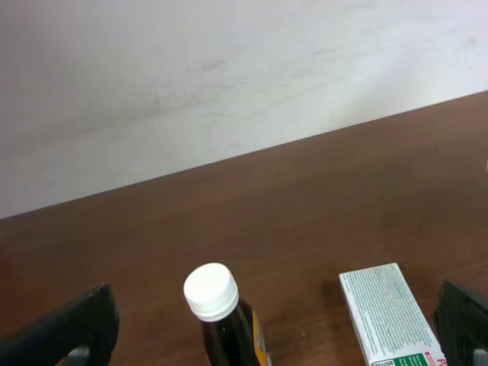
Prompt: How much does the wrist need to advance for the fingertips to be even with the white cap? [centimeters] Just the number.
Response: 6.2

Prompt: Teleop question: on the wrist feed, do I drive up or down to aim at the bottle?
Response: down

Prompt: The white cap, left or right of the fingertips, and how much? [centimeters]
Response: left 3.6

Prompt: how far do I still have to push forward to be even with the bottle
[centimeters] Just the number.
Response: 5.7

